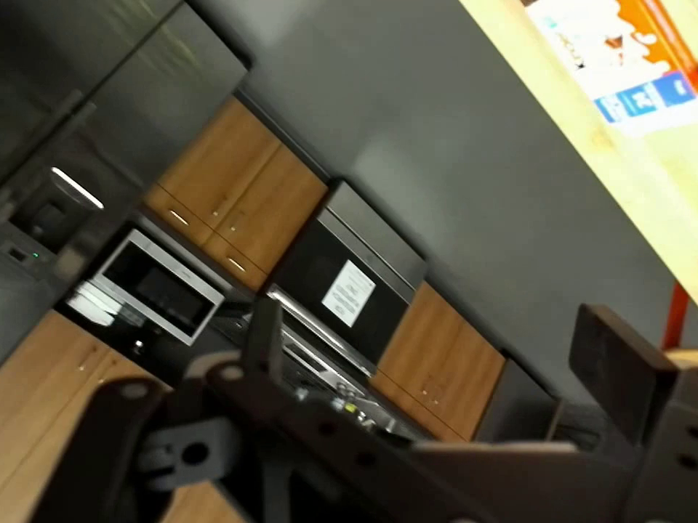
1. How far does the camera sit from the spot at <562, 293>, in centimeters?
271.7 centimeters
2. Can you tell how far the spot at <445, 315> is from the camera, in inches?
137.2 inches
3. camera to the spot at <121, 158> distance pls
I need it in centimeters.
236.0 centimeters
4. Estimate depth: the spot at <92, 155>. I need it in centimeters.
230.0 centimeters
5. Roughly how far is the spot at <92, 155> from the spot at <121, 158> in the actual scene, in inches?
4.6 inches
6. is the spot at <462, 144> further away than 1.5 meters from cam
Yes
